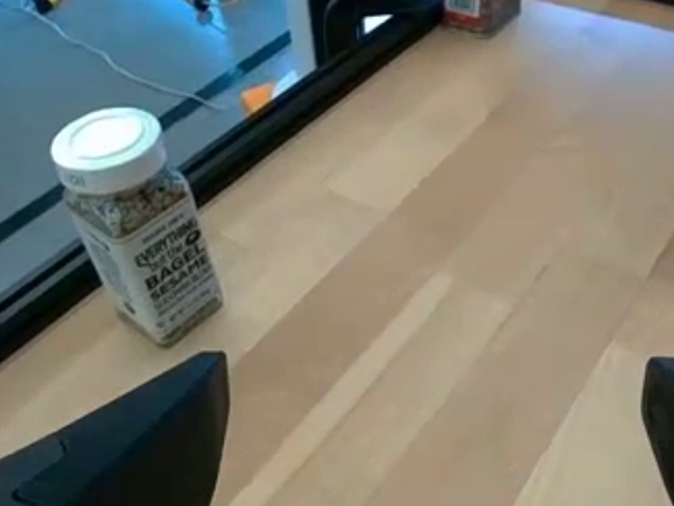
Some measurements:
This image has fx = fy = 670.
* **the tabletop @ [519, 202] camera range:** 391 mm
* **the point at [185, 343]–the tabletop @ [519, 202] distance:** 204 mm
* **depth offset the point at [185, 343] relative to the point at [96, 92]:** -1951 mm
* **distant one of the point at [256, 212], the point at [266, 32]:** The point at [266, 32]
